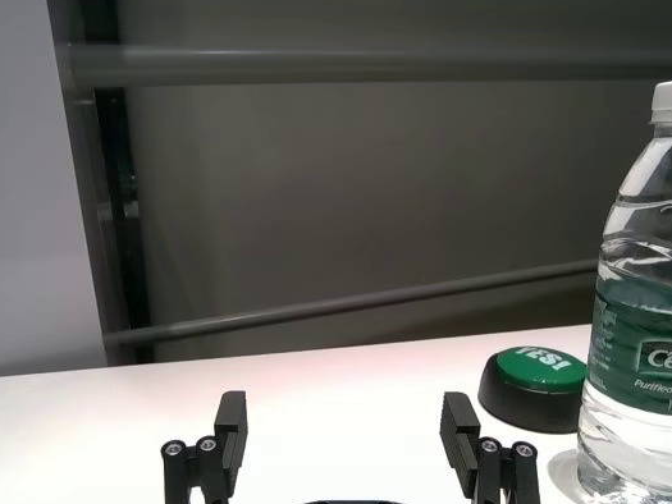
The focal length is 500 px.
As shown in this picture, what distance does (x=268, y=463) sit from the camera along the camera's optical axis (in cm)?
34.1

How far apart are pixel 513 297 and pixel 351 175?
1.525ft

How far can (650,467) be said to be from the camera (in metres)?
0.260

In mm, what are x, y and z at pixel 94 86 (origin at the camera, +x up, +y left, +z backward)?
(196, 287, -588)

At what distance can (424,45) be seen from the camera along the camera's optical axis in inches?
35.85

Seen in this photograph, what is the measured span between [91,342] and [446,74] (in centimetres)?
60.5

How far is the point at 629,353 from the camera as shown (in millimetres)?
255

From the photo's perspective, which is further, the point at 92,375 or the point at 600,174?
the point at 600,174

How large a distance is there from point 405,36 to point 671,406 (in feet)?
2.596

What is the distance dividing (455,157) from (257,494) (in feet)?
2.706

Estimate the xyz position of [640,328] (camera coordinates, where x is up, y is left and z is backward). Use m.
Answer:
(-0.038, -0.150, -0.250)

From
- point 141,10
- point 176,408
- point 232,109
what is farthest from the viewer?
point 232,109

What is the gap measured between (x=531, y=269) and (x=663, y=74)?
0.438 meters

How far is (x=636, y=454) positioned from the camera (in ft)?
0.861

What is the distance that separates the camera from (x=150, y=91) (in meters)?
0.830

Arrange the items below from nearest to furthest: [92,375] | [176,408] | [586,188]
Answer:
[176,408], [92,375], [586,188]

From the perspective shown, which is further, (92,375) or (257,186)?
(257,186)

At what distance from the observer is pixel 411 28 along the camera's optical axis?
0.895m

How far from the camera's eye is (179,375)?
1.571 ft

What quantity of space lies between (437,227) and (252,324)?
45.3cm

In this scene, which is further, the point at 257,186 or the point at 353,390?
the point at 257,186

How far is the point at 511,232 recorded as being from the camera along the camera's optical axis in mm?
1086

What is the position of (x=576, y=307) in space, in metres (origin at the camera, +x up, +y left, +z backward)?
(-0.128, -0.552, -1.162)
